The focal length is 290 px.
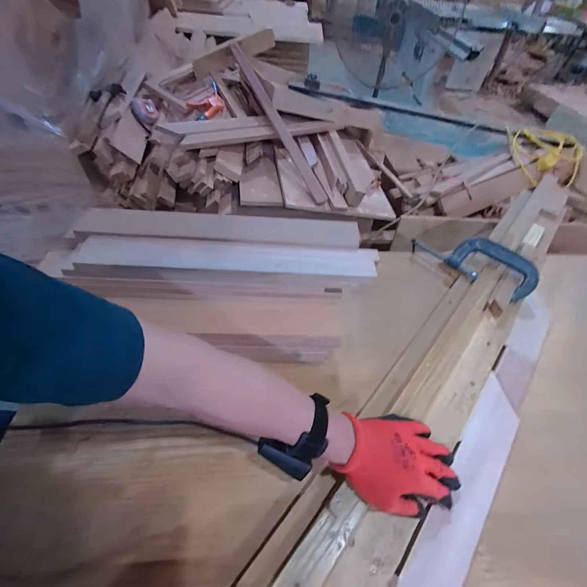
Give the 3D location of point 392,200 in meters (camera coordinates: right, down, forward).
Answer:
(0.458, -0.429, 1.324)

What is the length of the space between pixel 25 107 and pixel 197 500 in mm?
995

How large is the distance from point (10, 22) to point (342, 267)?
2.861ft

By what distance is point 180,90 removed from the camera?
3.636ft

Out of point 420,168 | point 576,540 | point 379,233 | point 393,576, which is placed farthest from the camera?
point 420,168

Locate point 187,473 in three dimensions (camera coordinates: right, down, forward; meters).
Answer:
(-0.148, 0.253, 0.402)

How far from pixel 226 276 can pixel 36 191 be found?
0.887 metres

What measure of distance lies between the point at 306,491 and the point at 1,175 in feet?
3.835

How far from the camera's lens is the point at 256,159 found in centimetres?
105.8

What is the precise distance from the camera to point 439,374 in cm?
48.3

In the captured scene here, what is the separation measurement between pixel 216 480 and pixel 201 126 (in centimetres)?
97.1

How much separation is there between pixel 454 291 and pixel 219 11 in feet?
6.273

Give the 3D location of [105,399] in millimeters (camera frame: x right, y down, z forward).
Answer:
(-157, 89, 239)

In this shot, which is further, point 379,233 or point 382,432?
point 379,233

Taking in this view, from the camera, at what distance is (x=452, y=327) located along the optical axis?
0.539m

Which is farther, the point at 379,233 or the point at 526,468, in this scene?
the point at 379,233

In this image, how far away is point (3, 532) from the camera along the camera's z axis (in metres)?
0.351

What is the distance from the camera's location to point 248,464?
410mm

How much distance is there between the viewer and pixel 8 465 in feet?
1.304

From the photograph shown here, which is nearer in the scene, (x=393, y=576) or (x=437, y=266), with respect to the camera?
(x=393, y=576)

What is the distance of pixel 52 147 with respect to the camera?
808 millimetres

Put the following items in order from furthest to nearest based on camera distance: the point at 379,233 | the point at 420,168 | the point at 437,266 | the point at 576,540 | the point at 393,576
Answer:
the point at 420,168 > the point at 379,233 > the point at 437,266 > the point at 576,540 > the point at 393,576

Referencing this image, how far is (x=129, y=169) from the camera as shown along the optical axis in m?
0.861
